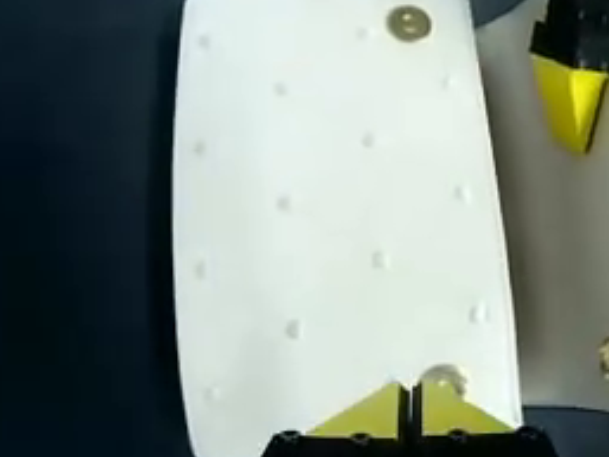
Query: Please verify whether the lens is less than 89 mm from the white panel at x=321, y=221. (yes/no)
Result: no
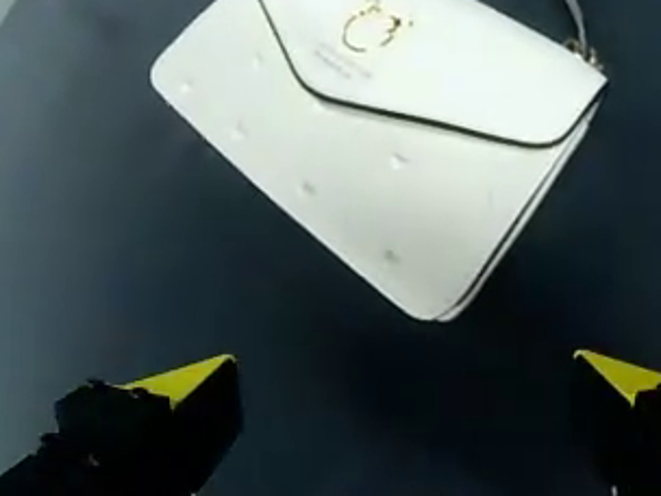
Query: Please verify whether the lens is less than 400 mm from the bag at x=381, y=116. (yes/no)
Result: yes
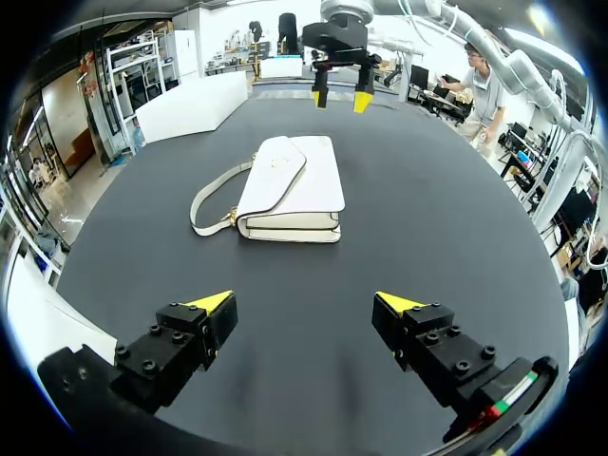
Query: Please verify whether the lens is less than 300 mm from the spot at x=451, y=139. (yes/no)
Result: no
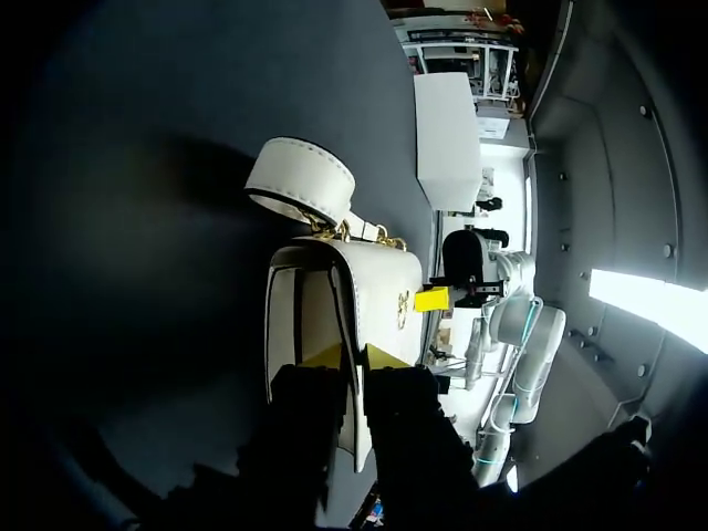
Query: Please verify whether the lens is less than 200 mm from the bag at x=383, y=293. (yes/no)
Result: yes
